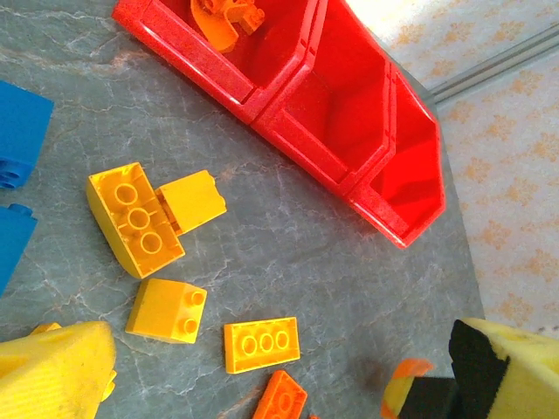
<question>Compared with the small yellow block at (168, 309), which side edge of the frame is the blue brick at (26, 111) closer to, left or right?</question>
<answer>left</answer>
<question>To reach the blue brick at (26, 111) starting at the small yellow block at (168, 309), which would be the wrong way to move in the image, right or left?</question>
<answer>right</answer>
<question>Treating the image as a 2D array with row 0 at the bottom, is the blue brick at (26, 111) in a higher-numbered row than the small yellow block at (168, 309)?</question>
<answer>yes</answer>
